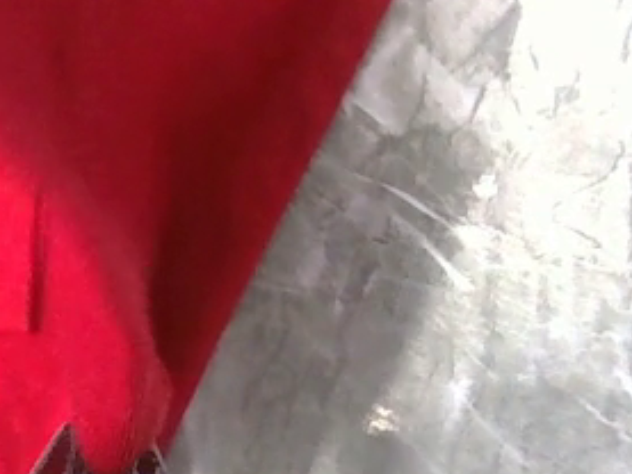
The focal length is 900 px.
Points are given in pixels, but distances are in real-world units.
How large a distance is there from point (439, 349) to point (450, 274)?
0.057 feet

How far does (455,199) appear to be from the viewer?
8.55 inches

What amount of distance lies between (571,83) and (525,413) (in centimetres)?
7.4

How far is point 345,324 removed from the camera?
217 mm

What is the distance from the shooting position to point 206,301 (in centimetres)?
21.8

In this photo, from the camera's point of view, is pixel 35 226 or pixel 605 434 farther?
pixel 35 226

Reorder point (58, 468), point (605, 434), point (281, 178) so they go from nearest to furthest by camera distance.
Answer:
point (58, 468)
point (605, 434)
point (281, 178)

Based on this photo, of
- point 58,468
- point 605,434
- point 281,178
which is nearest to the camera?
point 58,468

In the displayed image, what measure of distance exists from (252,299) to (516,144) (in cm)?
7.0

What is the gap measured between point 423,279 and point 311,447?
4.8 cm

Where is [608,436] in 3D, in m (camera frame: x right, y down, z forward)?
(0.062, 0.043, 0.202)

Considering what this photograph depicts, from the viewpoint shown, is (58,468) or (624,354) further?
(624,354)

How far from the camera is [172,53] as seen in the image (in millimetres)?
209

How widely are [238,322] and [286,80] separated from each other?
0.195 ft

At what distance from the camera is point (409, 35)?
0.226 metres

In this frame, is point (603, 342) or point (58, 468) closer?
point (58, 468)

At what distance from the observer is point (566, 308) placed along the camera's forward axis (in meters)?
0.208

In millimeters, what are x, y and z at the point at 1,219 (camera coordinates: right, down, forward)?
(-85, -5, 234)

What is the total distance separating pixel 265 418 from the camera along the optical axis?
0.217m

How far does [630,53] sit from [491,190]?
40mm

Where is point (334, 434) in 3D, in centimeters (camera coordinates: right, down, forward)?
(0.4, 4.7, 21.3)

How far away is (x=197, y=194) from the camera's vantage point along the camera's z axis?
21.6 centimetres

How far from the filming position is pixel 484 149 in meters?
0.218
